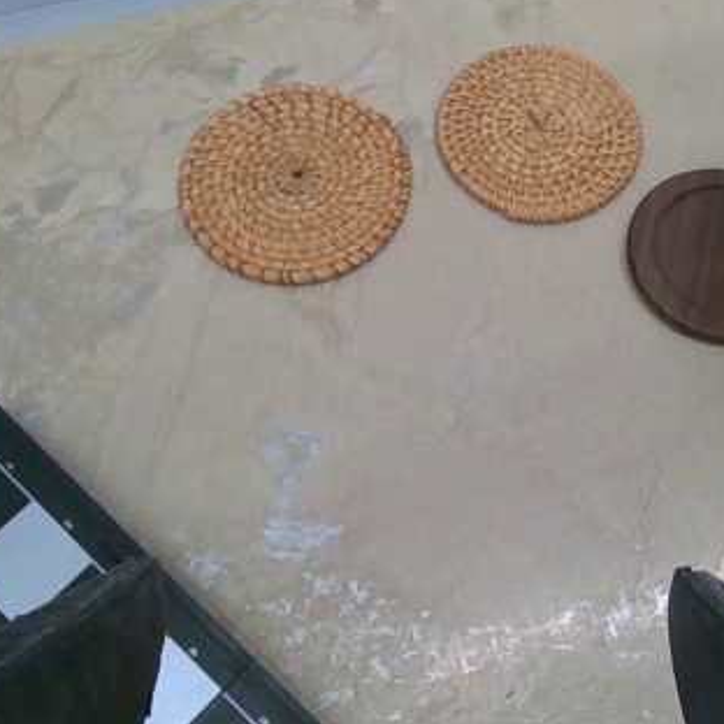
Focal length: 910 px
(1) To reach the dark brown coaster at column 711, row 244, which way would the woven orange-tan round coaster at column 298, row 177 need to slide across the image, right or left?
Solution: right
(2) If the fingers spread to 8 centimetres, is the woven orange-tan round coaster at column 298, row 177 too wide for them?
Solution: Yep
